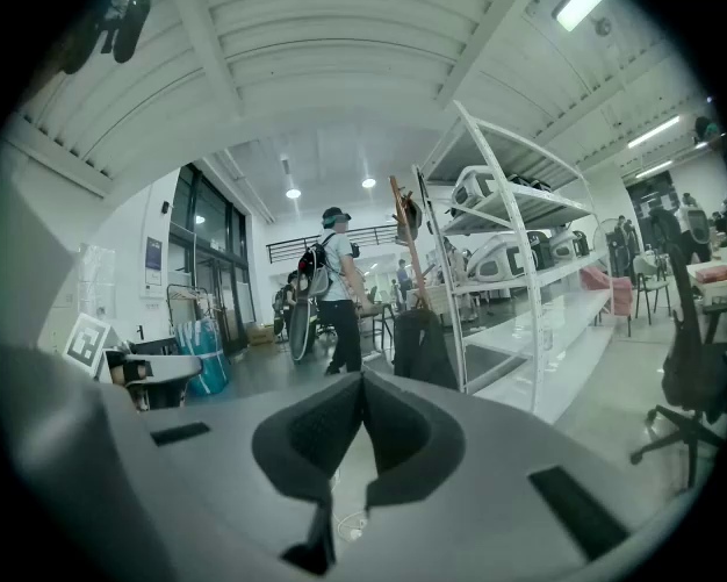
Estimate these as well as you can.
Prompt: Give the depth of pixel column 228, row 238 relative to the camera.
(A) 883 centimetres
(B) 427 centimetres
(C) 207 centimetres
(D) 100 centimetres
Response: (B)

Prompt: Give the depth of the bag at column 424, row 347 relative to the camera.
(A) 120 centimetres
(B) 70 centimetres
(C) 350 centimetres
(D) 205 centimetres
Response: (B)

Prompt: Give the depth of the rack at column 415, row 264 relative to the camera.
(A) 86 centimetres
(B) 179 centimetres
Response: (A)

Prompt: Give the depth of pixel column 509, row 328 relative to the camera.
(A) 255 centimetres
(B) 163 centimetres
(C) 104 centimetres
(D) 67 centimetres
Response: (C)

